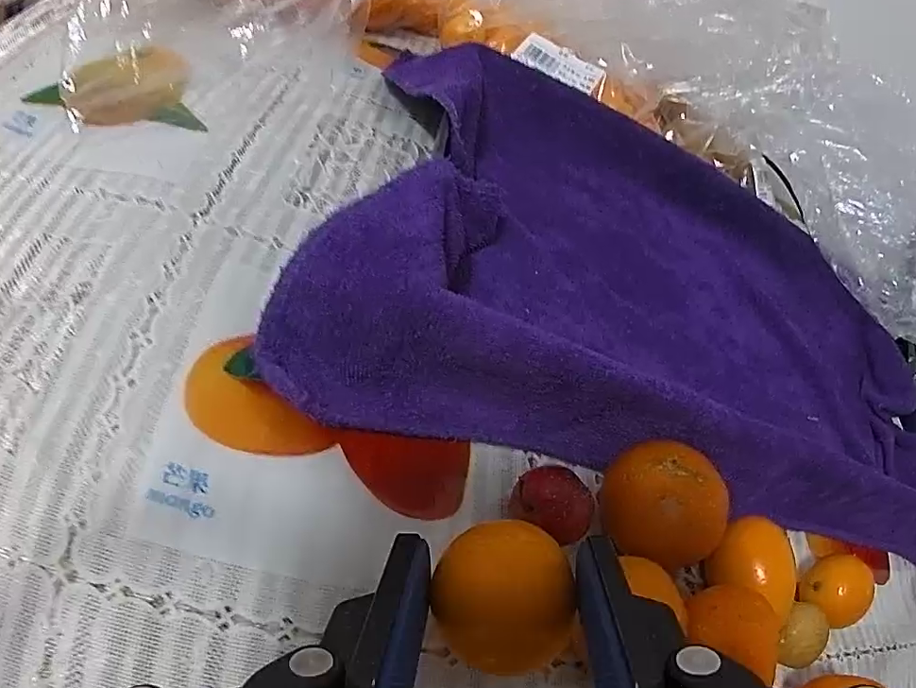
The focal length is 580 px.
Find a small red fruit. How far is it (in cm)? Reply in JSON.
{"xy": [550, 496], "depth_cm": 15.6}
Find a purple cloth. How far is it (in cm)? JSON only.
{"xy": [566, 287], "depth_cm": 23.3}
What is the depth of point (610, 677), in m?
0.079
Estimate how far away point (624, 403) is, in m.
0.172
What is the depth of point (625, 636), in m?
0.081
